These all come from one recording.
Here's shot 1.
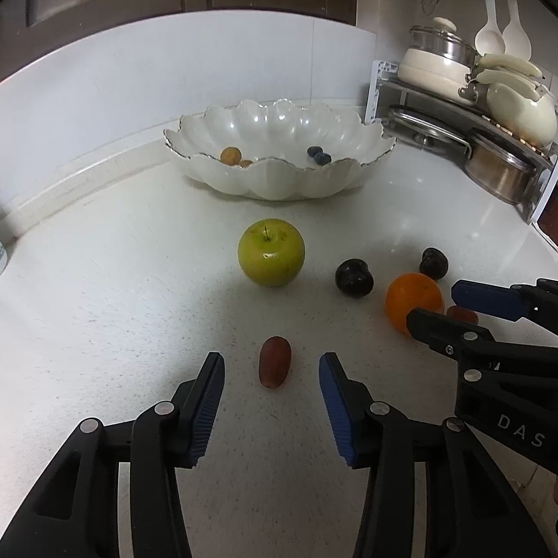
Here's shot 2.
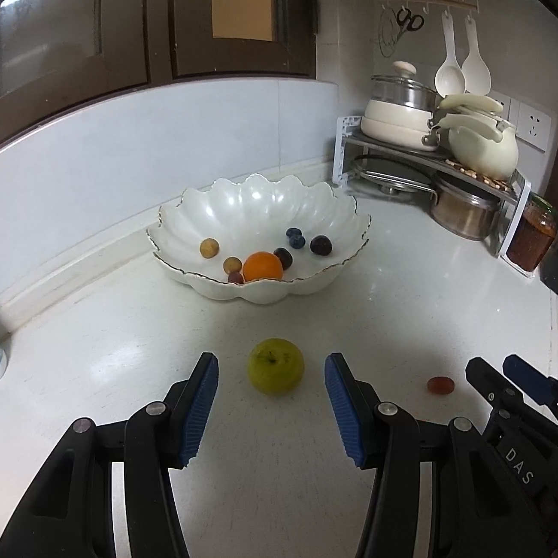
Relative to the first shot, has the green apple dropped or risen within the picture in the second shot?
Dropped.
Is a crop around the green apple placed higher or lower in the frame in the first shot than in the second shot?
Higher.
